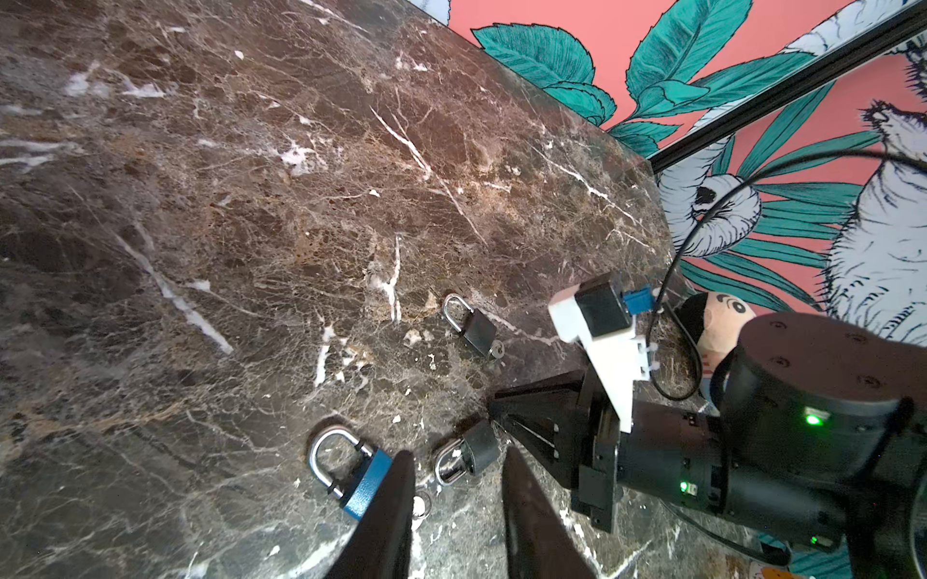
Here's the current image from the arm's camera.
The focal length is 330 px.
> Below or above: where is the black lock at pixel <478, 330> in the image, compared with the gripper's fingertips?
above
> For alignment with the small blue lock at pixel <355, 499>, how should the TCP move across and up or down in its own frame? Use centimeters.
5.9 left and 11.5 down
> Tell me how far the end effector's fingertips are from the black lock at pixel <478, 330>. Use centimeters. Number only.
20.2
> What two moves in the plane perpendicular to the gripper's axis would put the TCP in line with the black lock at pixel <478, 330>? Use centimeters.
2.5 right and 8.3 down
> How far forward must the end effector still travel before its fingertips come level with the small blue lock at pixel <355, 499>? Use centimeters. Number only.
6.1
